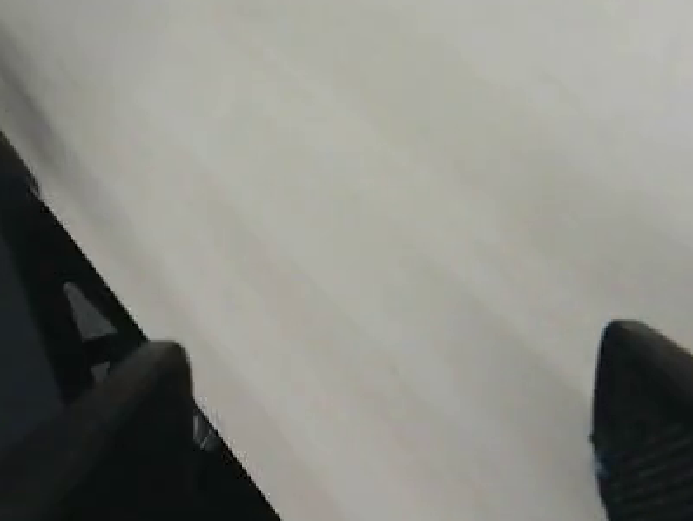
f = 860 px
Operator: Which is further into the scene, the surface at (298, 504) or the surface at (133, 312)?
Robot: surface at (133, 312)
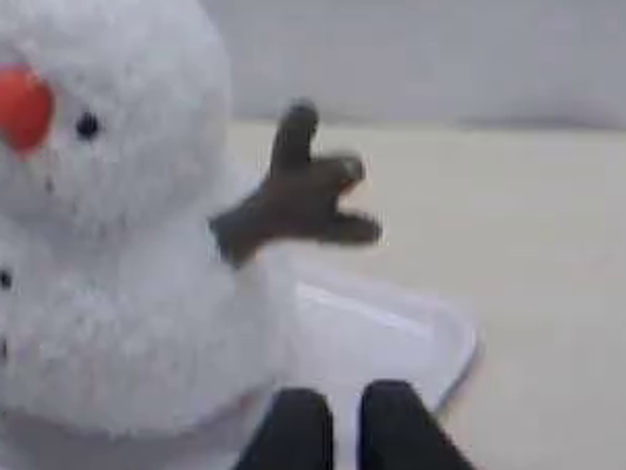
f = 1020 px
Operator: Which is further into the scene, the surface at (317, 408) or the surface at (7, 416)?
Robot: surface at (7, 416)
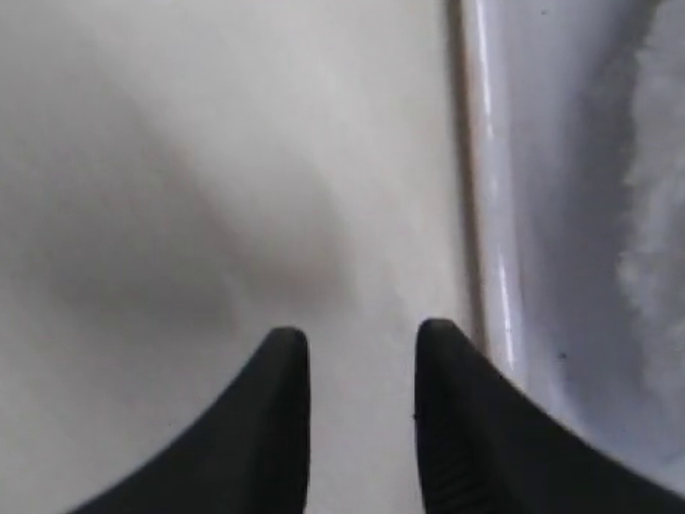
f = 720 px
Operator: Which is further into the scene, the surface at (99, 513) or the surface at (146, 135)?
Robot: surface at (146, 135)
